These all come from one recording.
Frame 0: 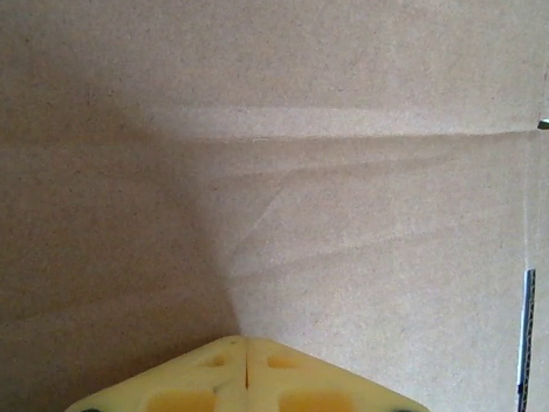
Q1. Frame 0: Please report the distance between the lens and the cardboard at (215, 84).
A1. Approximately 8.8 cm.

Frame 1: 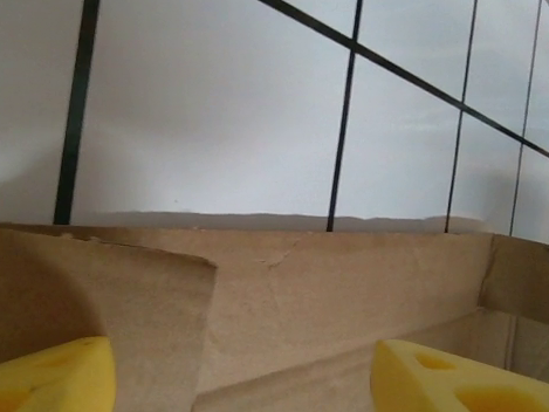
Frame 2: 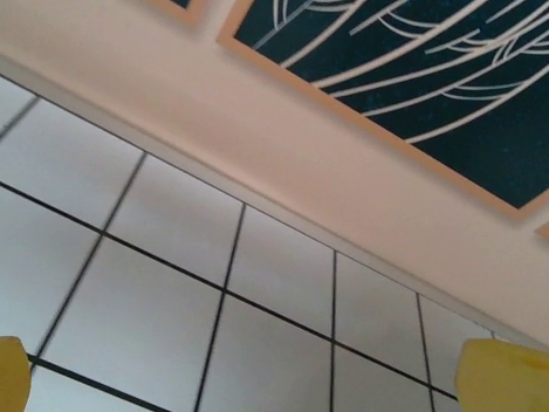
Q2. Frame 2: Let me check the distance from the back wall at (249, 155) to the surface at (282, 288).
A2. Approximately 13.0 cm.

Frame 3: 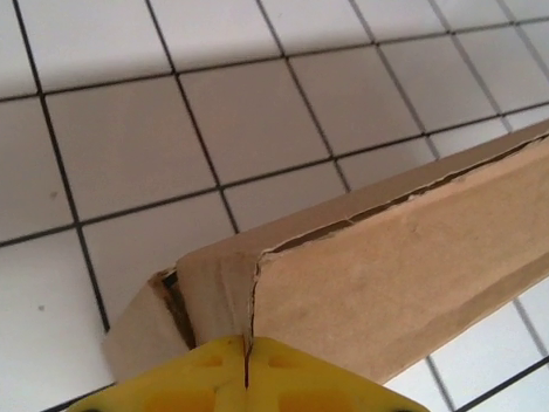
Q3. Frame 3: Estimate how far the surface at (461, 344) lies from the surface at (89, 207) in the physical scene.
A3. Approximately 28.1 cm.

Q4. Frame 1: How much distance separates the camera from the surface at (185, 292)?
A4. Approximately 10.7 cm.

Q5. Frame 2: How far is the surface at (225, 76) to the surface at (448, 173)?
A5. Approximately 21.8 cm.

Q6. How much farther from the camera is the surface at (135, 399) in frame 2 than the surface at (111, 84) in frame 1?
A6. 16.2 cm.

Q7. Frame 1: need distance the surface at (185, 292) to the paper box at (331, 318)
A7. Approximately 8.7 cm.

